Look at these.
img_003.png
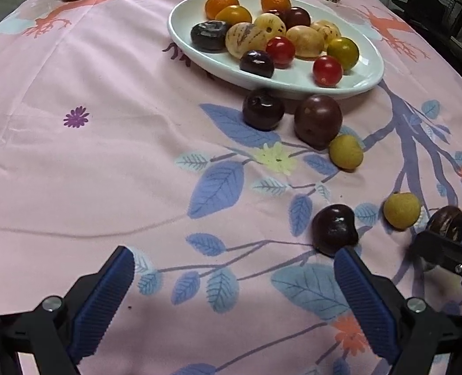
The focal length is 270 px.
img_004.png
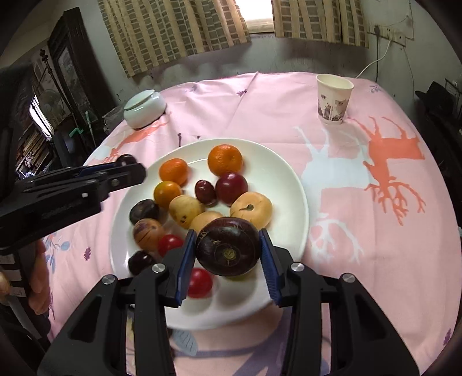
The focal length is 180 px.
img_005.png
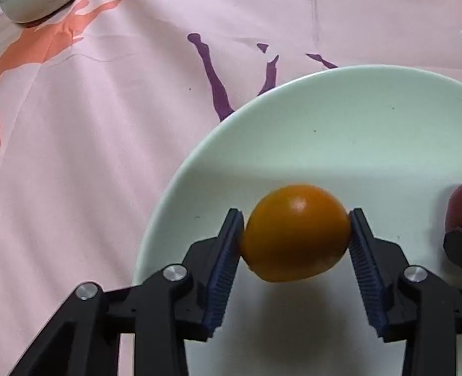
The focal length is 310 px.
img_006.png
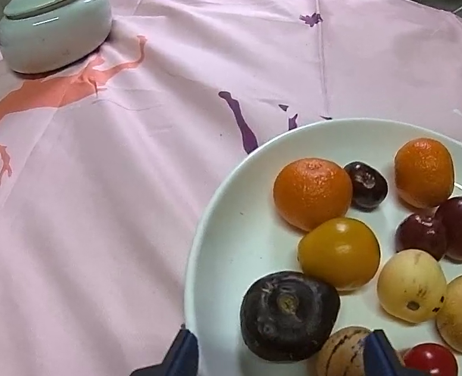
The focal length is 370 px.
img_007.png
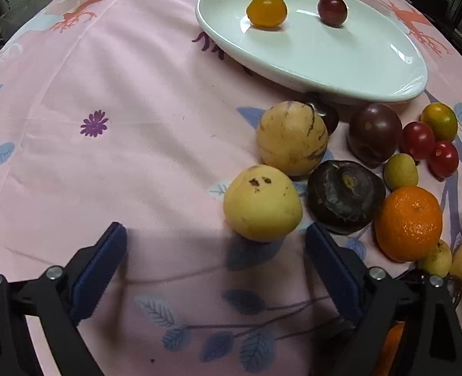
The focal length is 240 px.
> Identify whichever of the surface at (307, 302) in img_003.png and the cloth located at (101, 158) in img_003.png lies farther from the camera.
the cloth located at (101, 158) in img_003.png
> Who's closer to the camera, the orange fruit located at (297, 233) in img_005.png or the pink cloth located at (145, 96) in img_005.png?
the orange fruit
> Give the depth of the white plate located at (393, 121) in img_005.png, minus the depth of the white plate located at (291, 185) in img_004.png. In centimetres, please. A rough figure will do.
-4 cm
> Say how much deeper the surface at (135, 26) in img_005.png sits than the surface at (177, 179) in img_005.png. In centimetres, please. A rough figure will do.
9 cm
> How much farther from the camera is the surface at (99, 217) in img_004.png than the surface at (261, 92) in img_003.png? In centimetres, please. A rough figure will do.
7 cm
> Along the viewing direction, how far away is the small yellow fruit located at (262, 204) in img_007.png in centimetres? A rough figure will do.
10 cm
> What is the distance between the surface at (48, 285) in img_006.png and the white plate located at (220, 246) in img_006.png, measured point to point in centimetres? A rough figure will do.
11 cm
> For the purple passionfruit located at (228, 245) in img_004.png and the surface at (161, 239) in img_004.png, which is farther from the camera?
the surface at (161, 239) in img_004.png
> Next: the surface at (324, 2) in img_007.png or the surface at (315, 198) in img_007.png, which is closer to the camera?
the surface at (315, 198) in img_007.png
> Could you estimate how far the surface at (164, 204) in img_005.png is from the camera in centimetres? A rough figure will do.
13 cm
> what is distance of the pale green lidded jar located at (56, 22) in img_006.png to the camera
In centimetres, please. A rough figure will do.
32 cm
